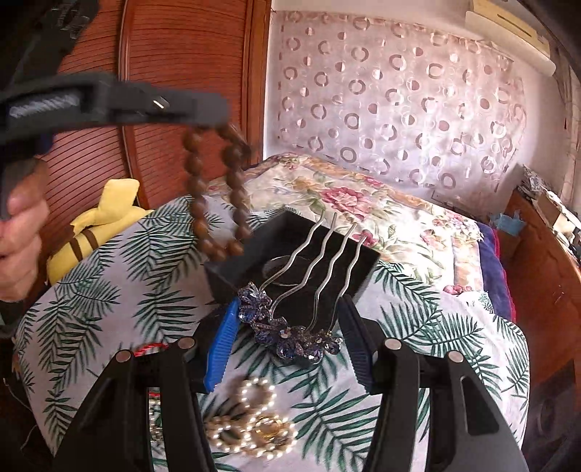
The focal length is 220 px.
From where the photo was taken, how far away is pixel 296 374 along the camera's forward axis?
178mm

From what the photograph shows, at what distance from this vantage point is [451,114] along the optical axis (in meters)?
1.203

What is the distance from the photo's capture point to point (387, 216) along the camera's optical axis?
0.970 meters

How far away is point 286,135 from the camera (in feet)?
6.811

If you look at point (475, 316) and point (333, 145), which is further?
point (333, 145)

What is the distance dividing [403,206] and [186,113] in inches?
46.91

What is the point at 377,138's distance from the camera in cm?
167.7

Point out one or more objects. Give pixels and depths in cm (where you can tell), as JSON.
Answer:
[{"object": "black box", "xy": [291, 251], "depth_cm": 28.1}, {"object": "red cord", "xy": [151, 350]}, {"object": "hair comb", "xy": [285, 334]}, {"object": "wooden bead bracelet", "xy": [214, 196]}, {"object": "palm-leaf cloth", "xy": [145, 291], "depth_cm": 23.6}]

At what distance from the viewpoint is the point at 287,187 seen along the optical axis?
1.080m

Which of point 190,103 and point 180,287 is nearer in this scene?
point 190,103

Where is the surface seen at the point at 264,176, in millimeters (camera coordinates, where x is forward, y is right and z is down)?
(1085, -126, -345)

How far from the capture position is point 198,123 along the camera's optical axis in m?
0.096

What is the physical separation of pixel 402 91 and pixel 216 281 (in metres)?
1.973

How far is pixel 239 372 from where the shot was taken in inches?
6.94

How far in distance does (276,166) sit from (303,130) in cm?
104.2

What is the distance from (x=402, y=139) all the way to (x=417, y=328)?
1.866 meters

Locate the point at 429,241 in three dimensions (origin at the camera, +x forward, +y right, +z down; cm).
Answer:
(83.8, 61.3, -1.7)
